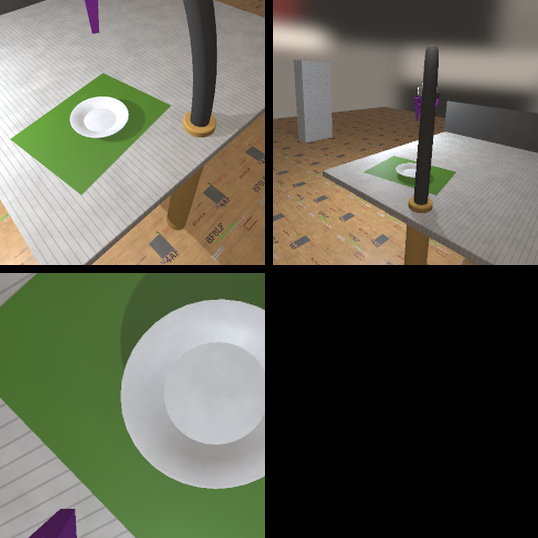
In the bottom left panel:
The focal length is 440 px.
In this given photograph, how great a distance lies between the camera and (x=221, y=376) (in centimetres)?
37.8

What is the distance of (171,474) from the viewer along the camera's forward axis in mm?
389

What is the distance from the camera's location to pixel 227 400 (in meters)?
0.383

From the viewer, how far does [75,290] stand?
37.7cm

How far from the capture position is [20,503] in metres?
0.435

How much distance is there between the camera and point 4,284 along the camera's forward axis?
0.382 metres
